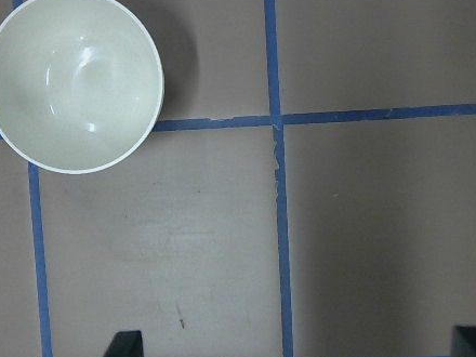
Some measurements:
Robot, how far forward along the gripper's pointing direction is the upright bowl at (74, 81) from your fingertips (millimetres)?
325 mm.
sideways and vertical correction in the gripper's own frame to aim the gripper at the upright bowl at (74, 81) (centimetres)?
Left 18.4 cm and up 9.7 cm.
